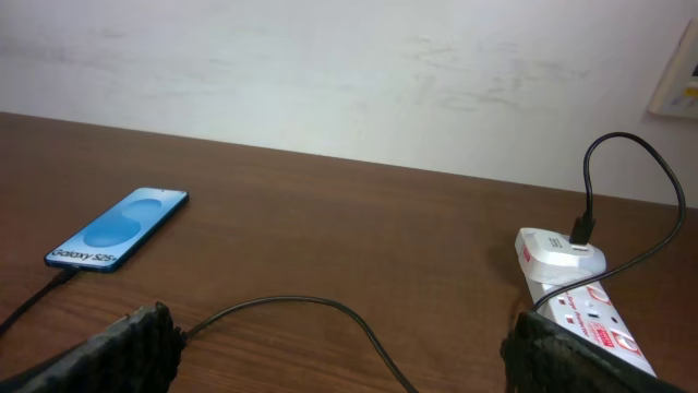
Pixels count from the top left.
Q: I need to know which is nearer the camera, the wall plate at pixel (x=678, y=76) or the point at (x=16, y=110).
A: The wall plate at pixel (x=678, y=76) is nearer.
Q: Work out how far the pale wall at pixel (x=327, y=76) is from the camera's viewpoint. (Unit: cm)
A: About 58.0 cm from the camera.
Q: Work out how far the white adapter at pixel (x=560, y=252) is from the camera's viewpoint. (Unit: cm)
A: Maybe 33.1 cm.
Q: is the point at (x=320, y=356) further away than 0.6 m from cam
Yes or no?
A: No
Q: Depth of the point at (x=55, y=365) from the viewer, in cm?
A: That's 6.2 cm.
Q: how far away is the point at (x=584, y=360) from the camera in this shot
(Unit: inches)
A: Somewhere near 2.6 in.
